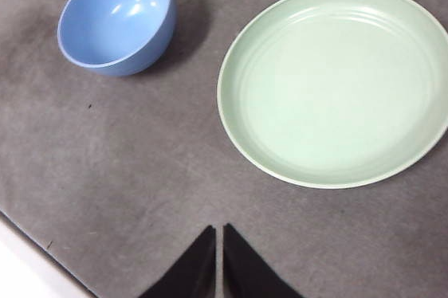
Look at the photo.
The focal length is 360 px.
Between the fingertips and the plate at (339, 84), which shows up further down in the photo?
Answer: the fingertips
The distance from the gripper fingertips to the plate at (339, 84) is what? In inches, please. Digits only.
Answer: 10.0
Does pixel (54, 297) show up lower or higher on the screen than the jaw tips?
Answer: lower
